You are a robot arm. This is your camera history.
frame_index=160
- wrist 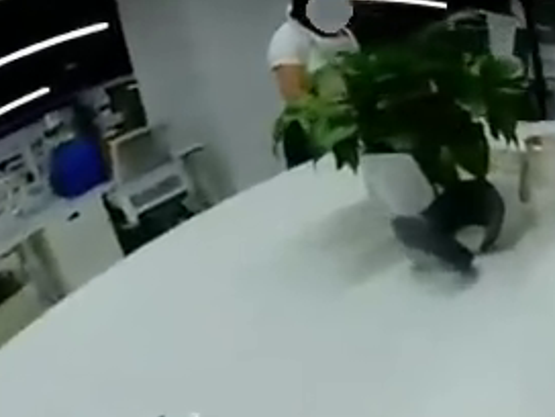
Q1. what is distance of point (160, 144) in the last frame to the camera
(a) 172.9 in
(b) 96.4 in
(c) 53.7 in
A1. (b) 96.4 in

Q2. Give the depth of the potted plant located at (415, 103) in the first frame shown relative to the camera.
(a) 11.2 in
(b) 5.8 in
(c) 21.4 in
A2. (c) 21.4 in

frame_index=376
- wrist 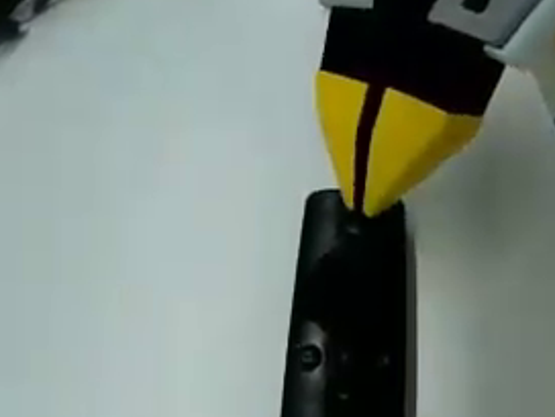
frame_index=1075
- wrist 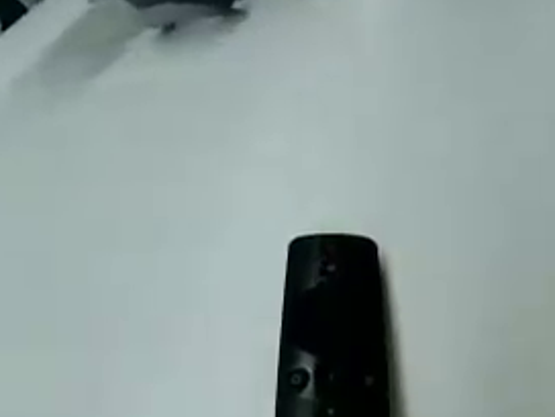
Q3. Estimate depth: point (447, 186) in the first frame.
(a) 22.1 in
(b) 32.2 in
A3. (a) 22.1 in

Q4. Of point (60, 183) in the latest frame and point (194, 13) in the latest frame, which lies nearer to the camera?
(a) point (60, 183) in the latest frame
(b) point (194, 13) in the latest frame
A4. (a) point (60, 183) in the latest frame

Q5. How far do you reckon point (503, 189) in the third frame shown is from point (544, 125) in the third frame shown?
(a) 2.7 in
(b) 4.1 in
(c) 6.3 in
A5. (a) 2.7 in

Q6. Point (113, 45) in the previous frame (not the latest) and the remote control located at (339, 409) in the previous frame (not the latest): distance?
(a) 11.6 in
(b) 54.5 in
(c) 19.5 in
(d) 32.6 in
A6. (a) 11.6 in

